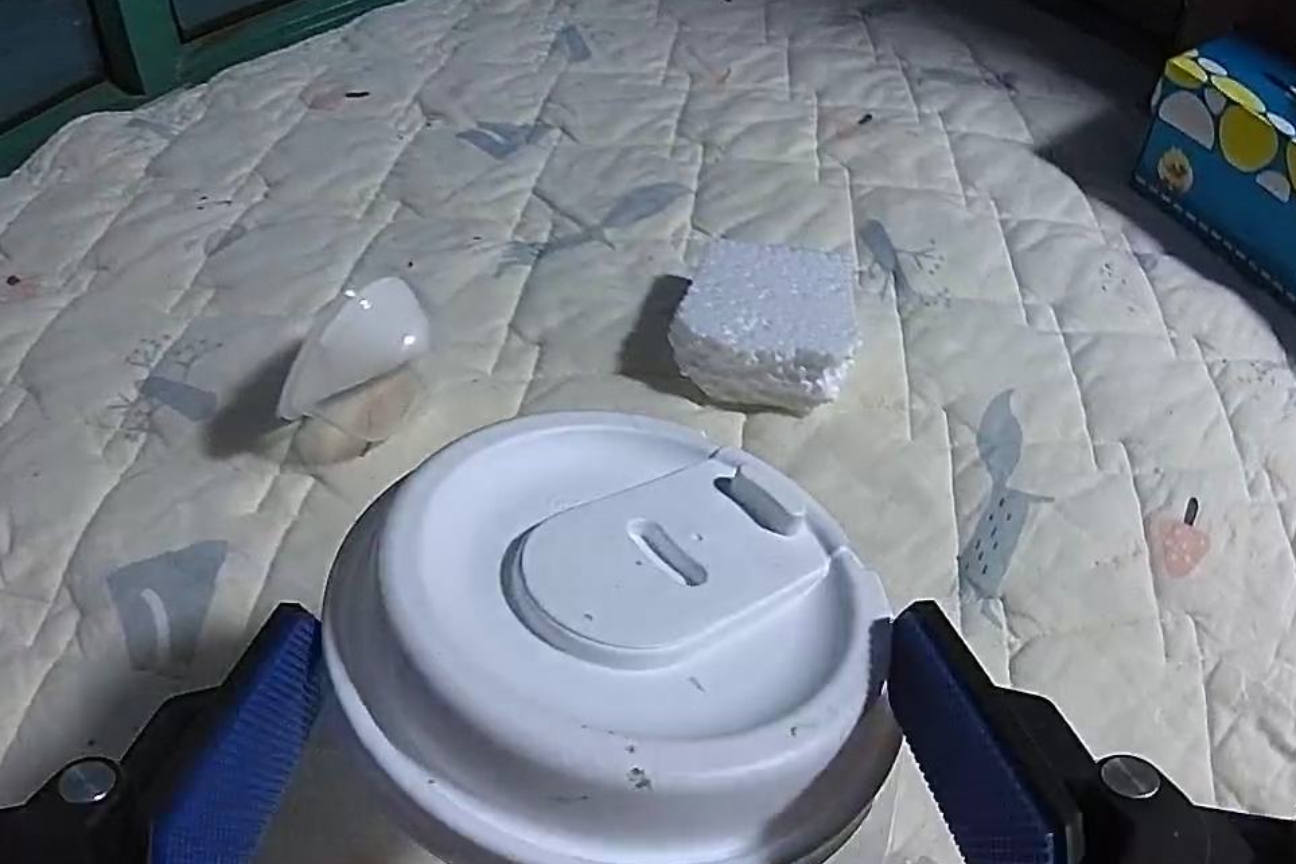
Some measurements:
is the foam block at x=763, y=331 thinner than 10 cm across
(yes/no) Yes.
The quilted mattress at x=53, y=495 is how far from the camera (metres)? Roughly 0.260 m.
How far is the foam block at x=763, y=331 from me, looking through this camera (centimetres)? Roughly 28.1 cm.
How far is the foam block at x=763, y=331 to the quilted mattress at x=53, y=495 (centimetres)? Roughly 26.9 cm.
